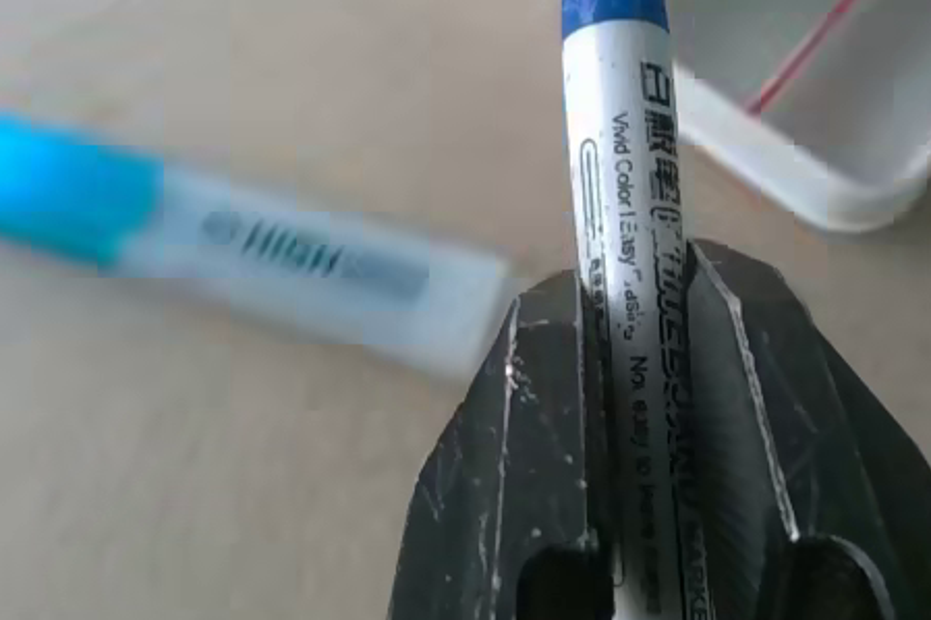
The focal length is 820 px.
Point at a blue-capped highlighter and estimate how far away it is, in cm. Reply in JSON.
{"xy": [343, 276], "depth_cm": 15.1}
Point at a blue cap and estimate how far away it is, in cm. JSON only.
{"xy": [52, 191], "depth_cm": 15.1}
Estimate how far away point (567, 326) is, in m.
0.079
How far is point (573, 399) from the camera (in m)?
0.067
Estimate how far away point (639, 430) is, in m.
0.085
